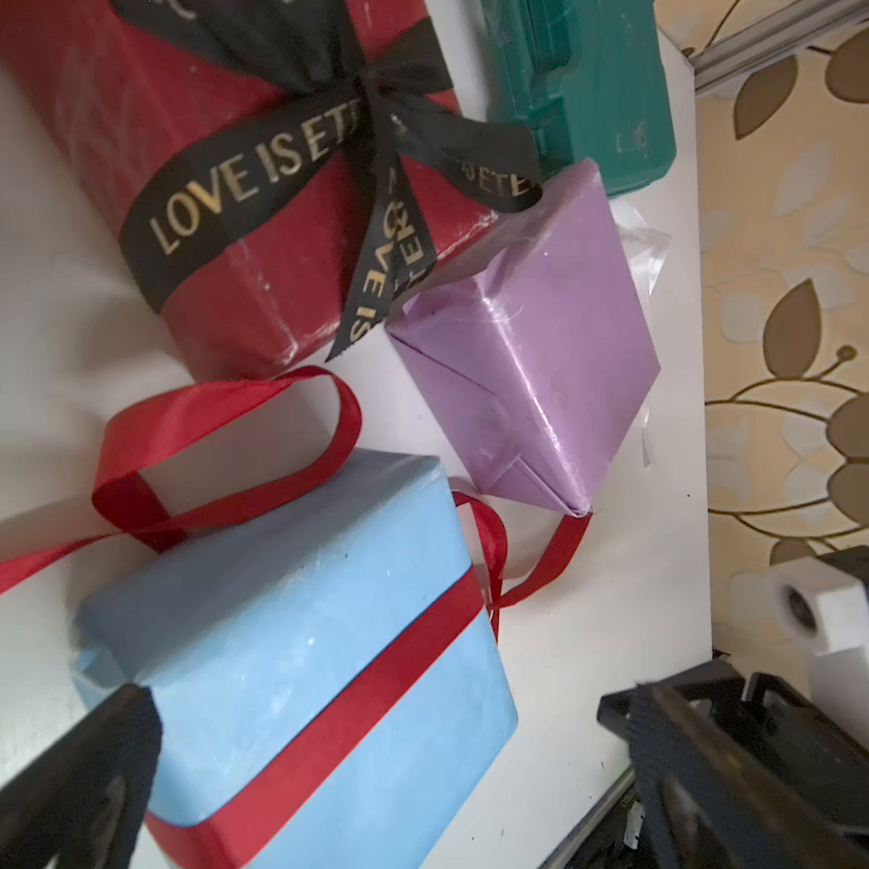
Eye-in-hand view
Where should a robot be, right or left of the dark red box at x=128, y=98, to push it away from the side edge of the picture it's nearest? Left
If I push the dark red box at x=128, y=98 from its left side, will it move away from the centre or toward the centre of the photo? Toward the centre
